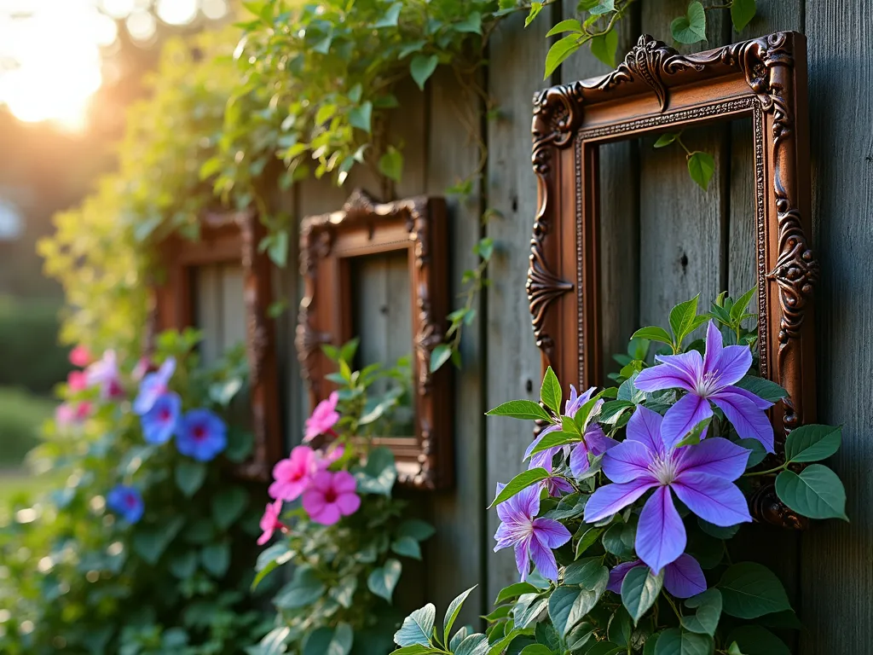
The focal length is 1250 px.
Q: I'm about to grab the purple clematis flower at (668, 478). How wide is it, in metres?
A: 0.111 meters
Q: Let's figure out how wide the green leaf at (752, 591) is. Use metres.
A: 0.043 meters
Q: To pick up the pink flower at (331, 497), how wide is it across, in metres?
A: 0.062 meters
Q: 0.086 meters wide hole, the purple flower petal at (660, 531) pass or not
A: Yes
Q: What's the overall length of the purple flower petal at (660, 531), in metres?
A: 0.065 meters
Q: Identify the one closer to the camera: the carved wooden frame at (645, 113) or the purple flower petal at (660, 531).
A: The purple flower petal
